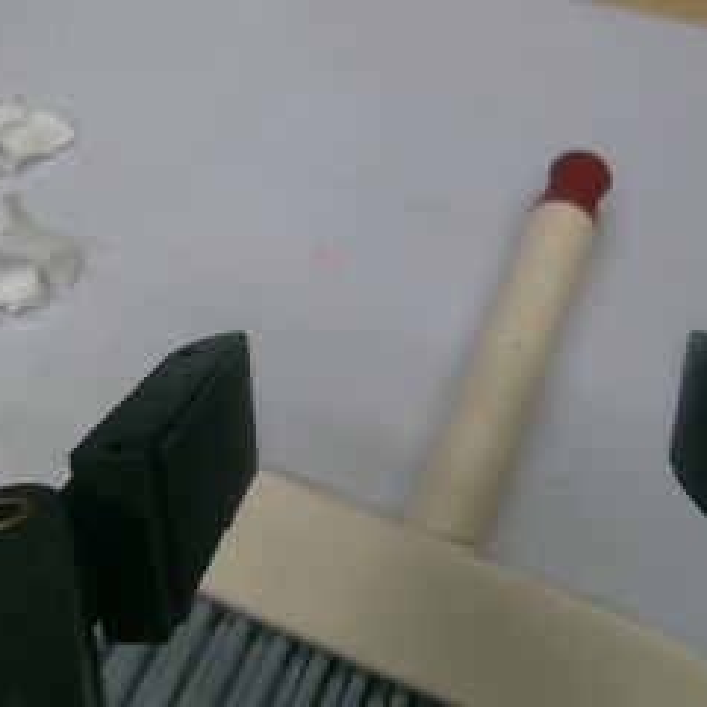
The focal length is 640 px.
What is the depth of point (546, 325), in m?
0.202
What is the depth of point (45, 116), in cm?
24.9
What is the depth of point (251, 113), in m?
0.254
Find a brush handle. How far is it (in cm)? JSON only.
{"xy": [514, 360], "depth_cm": 19.6}
